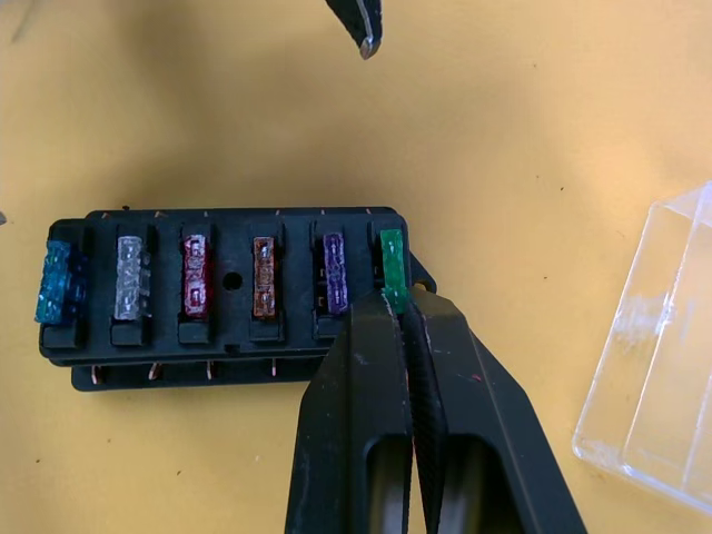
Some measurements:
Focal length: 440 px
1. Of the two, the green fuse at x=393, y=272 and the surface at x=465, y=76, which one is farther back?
the surface at x=465, y=76
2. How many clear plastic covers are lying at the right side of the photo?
One
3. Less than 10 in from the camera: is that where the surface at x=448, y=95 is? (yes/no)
yes
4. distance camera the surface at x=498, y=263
5.5 in
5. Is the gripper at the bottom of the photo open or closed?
Nearly closed
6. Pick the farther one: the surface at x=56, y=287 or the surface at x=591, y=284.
the surface at x=591, y=284
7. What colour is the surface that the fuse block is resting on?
The surface is a yellowish-orange colour.
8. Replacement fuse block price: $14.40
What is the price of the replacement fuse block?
$14.40
